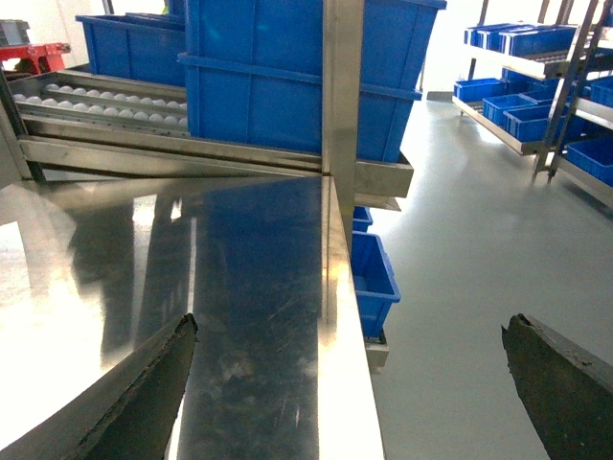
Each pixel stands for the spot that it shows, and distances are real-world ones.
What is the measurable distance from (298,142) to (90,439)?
0.789 metres

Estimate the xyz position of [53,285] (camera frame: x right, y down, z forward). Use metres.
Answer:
(-0.310, 0.056, 0.450)

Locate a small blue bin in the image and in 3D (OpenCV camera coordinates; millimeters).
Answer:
(373, 272), at (210, 123, 1341)

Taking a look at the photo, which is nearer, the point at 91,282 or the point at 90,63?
the point at 91,282

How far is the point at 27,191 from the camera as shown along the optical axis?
2.289 feet

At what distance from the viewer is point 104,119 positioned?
0.923 metres

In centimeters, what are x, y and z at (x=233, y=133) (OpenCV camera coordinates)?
(-17.0, -22.2, 81.0)

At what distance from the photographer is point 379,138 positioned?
0.801m

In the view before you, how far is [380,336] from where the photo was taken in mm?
1166

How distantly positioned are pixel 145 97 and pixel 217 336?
988mm

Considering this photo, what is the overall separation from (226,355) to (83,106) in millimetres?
881

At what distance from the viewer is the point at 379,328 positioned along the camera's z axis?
1.137 m

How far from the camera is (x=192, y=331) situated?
103mm

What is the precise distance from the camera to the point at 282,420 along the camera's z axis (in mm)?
301

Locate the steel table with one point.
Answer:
(239, 268)

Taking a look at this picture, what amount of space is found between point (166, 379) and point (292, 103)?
752mm

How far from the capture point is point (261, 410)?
1.012ft

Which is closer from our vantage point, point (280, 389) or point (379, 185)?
point (280, 389)

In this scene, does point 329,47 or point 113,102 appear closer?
point 329,47
